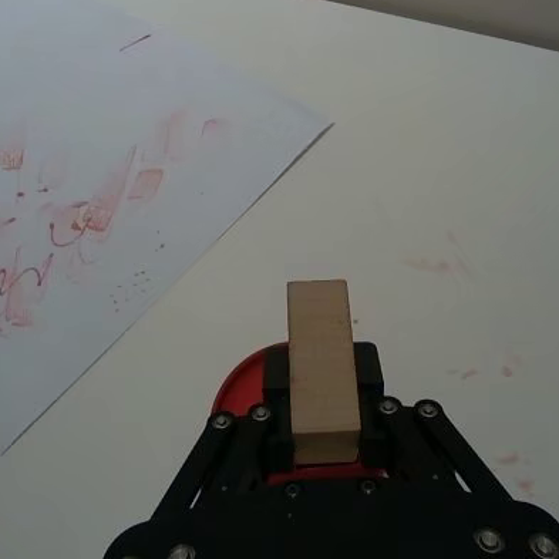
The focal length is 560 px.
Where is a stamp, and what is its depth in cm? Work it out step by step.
Position in the image: (319, 367)
Endpoints: (319, 281), (327, 464)
Span in pixels = √((327 - 319)² + (464 - 281)²) = 183 px
Actual span ≈ 5.0 cm
Depth = focal length × actual span / span in pixels = 560 × 5.0 / 183 = 15.3 cm
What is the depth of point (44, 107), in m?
0.294
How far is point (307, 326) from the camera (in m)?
0.159
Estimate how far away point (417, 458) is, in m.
0.128
